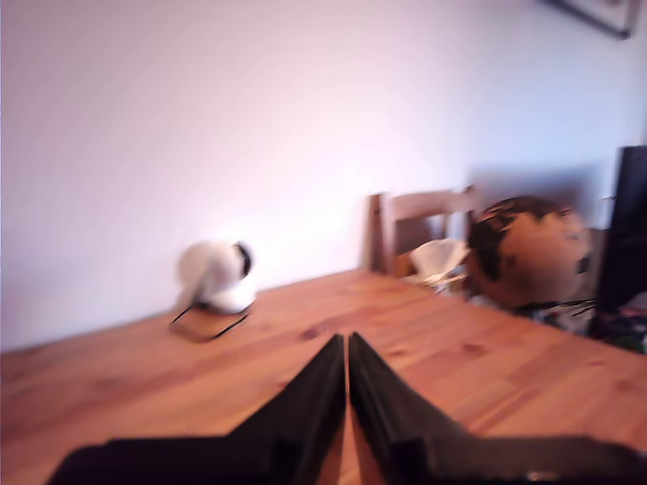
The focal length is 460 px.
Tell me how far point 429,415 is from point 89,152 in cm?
68.7

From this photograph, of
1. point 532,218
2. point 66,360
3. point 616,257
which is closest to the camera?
point 66,360

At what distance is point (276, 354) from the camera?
628 millimetres

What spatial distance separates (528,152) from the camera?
4.714 feet

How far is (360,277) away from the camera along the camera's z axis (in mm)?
988

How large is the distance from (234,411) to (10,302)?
1.219 feet

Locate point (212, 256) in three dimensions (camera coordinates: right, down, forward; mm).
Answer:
(-203, 7, 760)

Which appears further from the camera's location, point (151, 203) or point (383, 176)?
point (383, 176)

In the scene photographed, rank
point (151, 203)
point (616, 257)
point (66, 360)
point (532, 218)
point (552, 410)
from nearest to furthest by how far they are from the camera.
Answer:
1. point (552, 410)
2. point (66, 360)
3. point (151, 203)
4. point (532, 218)
5. point (616, 257)

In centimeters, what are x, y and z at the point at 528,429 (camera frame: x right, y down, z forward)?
(19.8, 18.3, 47.1)

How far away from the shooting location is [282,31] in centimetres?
79.4

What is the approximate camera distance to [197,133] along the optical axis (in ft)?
2.421

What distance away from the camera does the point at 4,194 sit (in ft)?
1.944

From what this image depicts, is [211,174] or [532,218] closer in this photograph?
[211,174]

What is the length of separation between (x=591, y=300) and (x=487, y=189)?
1.415ft

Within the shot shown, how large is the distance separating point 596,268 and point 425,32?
780mm

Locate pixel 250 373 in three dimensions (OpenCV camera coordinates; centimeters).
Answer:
(-10.7, 15.4, 57.7)

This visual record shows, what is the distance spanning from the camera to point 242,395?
0.529 m

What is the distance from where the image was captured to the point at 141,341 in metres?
0.670

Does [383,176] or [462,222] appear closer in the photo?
[383,176]

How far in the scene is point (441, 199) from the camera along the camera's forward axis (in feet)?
3.818

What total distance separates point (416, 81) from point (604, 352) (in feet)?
2.240

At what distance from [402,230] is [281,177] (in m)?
0.385
